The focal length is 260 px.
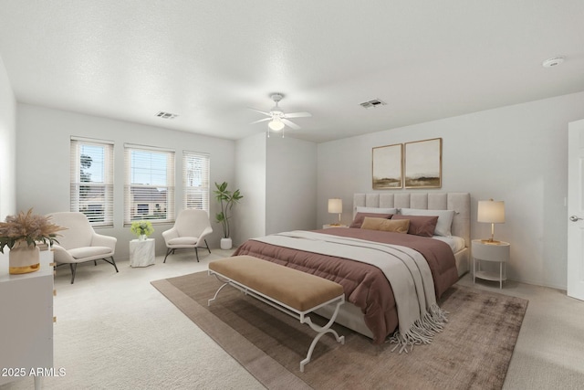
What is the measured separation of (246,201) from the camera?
6.11 m

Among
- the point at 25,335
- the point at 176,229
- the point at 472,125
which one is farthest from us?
the point at 176,229

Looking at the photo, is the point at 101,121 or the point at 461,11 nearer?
the point at 461,11

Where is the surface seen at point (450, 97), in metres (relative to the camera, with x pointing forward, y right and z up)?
(3.61, 2.18, 1.35)

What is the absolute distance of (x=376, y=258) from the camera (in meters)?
2.53

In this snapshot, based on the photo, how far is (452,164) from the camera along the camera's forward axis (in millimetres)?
4527

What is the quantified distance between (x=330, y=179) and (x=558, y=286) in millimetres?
4252

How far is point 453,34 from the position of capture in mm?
2219

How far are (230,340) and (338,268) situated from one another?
1.15 meters

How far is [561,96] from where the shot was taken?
3.53 metres

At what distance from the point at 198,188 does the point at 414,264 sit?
15.9ft

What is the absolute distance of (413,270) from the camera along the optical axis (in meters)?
2.56

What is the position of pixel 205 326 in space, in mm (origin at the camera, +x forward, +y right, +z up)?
(2506, -826, -1258)

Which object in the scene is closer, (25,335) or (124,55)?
(25,335)

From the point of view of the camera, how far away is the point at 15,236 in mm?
1618

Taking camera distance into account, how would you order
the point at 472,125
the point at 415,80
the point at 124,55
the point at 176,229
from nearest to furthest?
the point at 124,55 → the point at 415,80 → the point at 472,125 → the point at 176,229

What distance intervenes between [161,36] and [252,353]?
2.76 m

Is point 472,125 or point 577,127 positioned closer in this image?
point 577,127

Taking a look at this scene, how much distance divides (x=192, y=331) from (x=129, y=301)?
46.3 inches

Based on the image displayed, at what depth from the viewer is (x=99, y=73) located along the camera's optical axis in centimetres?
296

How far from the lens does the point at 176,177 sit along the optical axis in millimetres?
5629

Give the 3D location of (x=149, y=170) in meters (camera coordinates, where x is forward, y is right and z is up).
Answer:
(5.34, -2.92, 0.50)

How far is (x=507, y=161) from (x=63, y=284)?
6698mm
